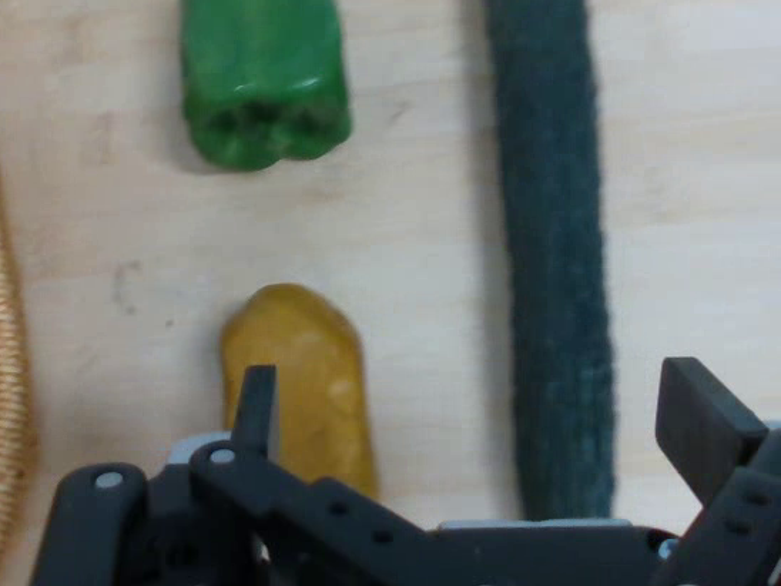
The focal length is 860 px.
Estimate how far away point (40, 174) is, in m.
0.36
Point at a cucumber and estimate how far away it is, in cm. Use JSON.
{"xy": [553, 221], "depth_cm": 31.0}
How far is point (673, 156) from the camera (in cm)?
33.9
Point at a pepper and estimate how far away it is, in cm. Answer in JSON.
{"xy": [262, 53], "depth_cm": 30.0}
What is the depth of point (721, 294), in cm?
32.3
